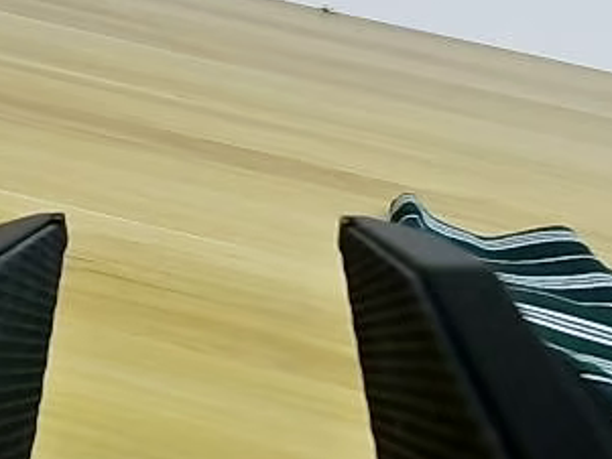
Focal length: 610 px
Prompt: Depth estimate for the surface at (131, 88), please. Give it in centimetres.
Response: 43.5

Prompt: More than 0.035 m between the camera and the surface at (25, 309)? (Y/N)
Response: Y

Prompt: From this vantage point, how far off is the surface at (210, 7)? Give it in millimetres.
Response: 690

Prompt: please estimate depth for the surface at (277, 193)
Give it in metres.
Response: 0.372

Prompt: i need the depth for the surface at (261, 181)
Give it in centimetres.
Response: 37.8

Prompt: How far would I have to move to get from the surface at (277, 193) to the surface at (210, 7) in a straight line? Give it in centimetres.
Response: 40.7

